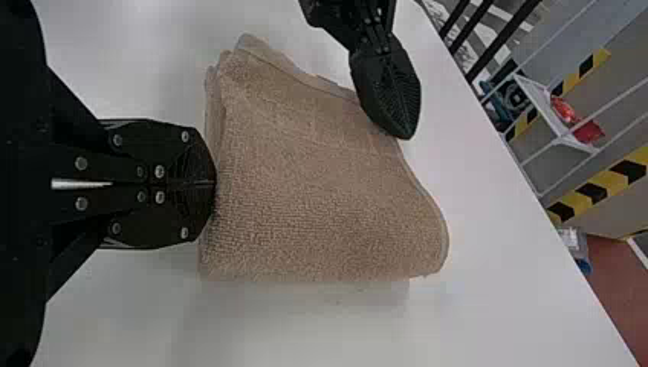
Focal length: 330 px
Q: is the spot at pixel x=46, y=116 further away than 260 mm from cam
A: no
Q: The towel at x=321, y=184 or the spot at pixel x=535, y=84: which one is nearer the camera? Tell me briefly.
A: the towel at x=321, y=184
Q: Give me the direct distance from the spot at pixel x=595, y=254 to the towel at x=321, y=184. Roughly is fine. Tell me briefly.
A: approx 2470 mm
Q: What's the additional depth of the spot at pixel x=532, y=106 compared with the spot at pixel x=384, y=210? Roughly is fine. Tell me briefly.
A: Looks like 1941 mm.
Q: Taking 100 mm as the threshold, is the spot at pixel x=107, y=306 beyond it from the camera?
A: yes
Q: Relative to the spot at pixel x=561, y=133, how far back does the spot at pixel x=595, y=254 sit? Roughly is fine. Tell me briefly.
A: Roughly 398 mm farther from the camera.
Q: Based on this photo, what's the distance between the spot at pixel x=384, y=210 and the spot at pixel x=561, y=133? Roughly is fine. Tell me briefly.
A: It's about 1795 mm.
